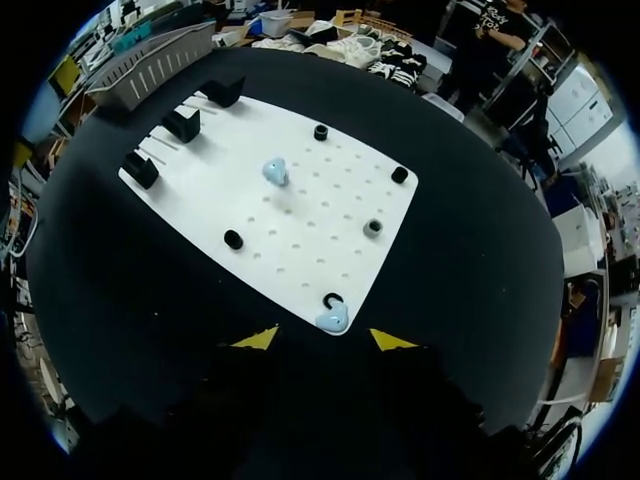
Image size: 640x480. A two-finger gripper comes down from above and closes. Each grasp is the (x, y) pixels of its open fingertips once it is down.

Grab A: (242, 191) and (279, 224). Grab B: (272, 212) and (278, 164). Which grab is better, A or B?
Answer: B

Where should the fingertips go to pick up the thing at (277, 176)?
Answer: [[252, 191], [301, 181]]

